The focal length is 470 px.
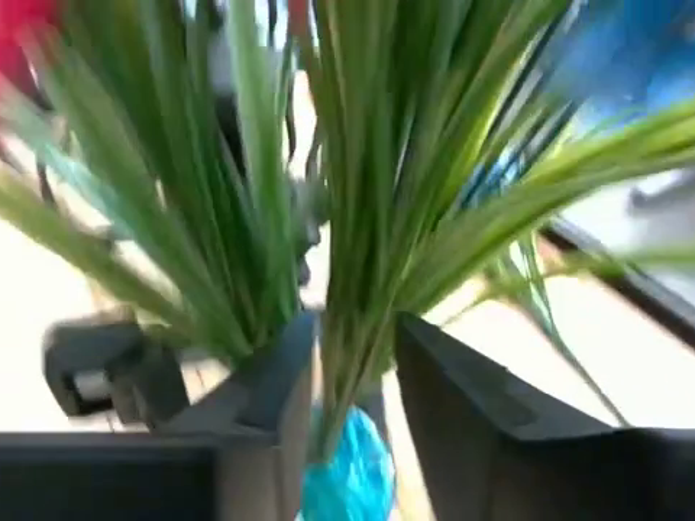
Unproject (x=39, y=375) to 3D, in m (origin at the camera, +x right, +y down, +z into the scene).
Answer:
(-0.195, 0.073, 0.286)

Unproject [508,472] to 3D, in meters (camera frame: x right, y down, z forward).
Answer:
(0.020, 0.026, 0.060)

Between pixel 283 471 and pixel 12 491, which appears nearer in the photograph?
pixel 12 491

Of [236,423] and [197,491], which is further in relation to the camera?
[236,423]

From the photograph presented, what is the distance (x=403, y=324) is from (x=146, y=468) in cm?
7.3

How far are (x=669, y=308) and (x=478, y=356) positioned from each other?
1.168 ft

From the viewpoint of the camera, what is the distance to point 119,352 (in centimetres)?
20.0

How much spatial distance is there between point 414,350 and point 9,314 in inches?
13.33

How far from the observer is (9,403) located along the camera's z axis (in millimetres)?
270

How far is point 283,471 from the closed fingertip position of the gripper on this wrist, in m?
0.058

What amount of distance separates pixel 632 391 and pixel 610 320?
62mm

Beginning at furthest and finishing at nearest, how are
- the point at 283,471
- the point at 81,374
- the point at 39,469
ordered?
the point at 81,374 → the point at 283,471 → the point at 39,469

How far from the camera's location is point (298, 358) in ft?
0.263

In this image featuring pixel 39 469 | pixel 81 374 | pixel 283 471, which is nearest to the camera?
pixel 39 469

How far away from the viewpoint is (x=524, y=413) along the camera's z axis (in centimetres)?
6.4

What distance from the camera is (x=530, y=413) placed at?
64 mm

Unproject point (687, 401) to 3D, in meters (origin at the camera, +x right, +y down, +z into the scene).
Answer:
(0.220, 0.091, 0.316)

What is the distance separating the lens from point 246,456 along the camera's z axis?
3.7cm

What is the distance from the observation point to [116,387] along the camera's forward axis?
19.8 cm

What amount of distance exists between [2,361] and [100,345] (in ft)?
0.486

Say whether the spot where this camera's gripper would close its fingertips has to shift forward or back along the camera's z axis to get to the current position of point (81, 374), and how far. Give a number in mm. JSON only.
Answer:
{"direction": "forward", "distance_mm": 83}

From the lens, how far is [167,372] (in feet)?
0.686

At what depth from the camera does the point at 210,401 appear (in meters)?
0.064

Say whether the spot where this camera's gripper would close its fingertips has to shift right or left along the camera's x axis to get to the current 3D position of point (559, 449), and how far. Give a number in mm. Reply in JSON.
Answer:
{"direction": "right", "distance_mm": 18}

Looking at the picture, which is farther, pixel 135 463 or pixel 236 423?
pixel 236 423

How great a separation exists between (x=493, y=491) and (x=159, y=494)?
47 mm

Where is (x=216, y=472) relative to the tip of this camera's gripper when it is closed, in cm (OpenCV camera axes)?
(-1.4, -0.2, -7.6)
